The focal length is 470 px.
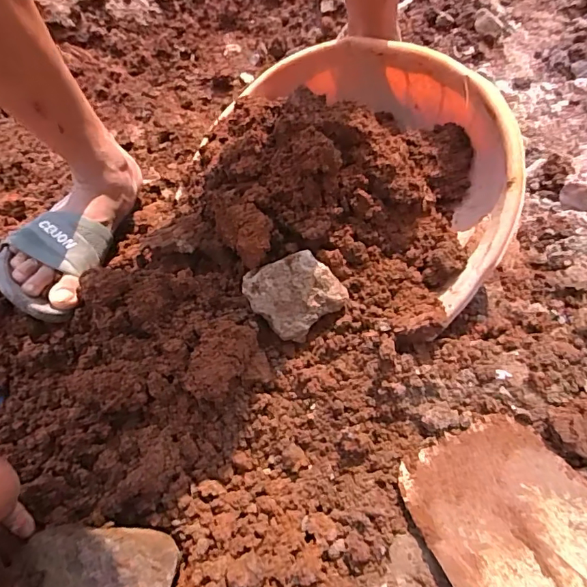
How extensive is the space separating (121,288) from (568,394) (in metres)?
0.472

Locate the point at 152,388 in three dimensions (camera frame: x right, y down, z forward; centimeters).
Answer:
(-14.0, 9.4, 46.9)

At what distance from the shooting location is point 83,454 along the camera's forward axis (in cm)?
45.1

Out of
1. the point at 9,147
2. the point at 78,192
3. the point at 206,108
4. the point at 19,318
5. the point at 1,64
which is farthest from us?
the point at 206,108

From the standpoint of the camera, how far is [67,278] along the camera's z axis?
20.81 inches

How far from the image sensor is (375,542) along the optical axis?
0.416m

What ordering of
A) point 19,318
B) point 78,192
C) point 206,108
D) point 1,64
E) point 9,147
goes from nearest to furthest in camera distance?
1. point 1,64
2. point 19,318
3. point 78,192
4. point 9,147
5. point 206,108

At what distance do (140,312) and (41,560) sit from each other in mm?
226

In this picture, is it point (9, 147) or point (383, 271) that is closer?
point (383, 271)

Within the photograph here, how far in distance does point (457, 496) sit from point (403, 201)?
1.000 feet

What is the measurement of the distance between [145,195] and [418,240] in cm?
39.2

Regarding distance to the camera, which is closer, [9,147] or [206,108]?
[9,147]

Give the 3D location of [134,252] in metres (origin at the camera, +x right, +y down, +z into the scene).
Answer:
(-0.193, -0.049, 0.575)

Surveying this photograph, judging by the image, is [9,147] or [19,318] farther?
[9,147]

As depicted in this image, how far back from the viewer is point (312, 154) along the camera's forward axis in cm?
49.9

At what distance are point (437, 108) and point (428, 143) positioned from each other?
6.5 centimetres

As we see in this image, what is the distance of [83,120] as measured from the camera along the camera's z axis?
0.522 metres

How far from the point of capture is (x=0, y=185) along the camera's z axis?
0.659 meters

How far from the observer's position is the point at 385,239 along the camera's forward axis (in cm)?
54.5

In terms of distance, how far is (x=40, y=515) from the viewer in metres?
0.413

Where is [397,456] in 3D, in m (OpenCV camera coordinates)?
(0.101, 0.158, 0.459)

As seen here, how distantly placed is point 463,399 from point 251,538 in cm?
24.7

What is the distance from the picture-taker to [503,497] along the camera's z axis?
16.69 inches
